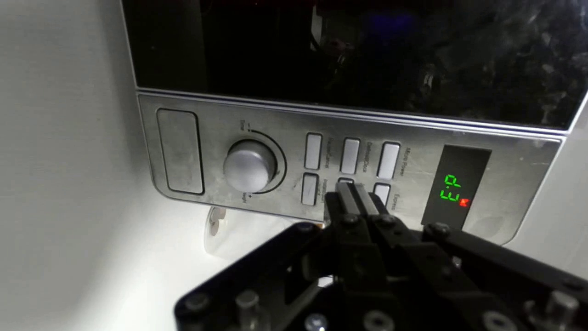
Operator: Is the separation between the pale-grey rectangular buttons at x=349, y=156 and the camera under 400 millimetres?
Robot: yes
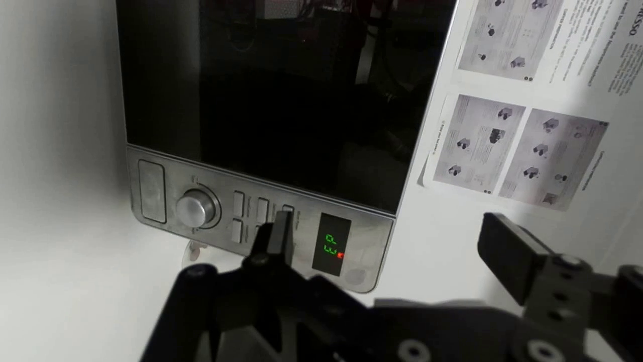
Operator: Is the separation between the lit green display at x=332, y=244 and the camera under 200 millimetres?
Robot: no
